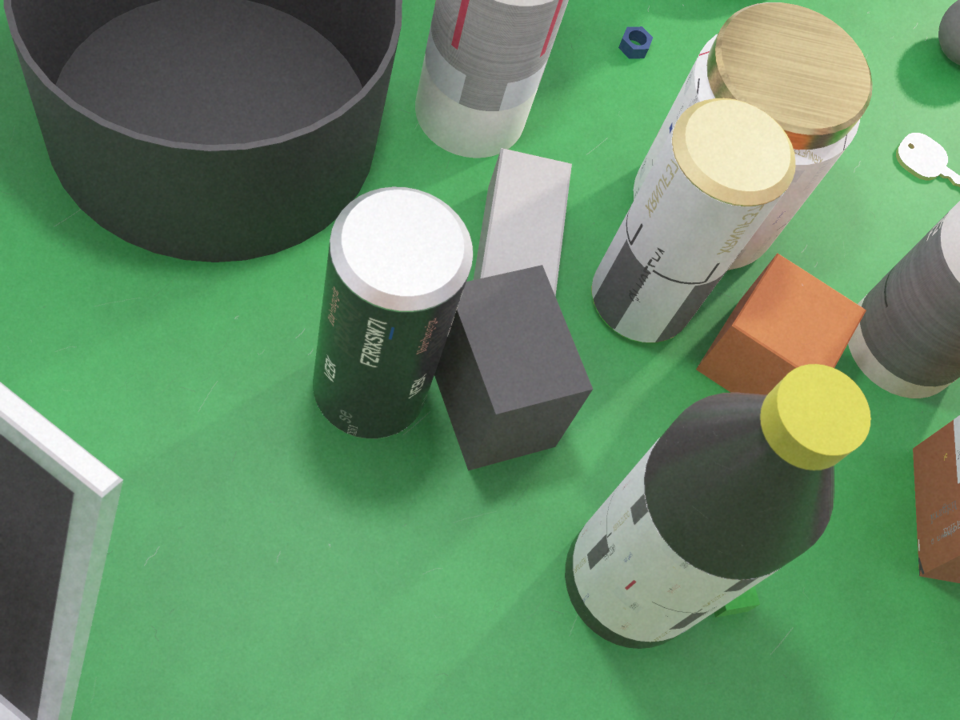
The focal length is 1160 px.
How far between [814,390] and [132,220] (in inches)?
12.79

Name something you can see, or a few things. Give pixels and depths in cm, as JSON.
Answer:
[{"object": "nut", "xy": [638, 37], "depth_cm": 66.4}, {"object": "can", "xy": [387, 308], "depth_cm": 41.7}]

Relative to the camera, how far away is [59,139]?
508 millimetres

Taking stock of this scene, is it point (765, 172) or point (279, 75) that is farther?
point (279, 75)

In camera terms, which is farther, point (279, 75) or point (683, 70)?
point (683, 70)

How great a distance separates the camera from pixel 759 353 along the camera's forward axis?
0.54 metres

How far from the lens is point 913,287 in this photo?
0.55m

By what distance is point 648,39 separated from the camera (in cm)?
65.8

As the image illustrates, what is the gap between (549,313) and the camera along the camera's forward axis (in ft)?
1.64

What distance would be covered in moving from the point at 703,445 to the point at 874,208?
0.32 m

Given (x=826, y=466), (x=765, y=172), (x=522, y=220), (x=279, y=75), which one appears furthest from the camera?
(x=279, y=75)

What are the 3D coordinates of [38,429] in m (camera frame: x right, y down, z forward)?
(-0.121, 0.019, 0.318)

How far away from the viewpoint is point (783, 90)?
509 mm

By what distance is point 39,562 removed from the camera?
1.168ft

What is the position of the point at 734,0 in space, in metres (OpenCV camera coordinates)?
(0.152, -0.215, 0.695)

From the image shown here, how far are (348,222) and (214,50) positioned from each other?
0.23 meters

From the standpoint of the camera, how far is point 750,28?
52.1 cm

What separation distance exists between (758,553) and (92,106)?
393mm
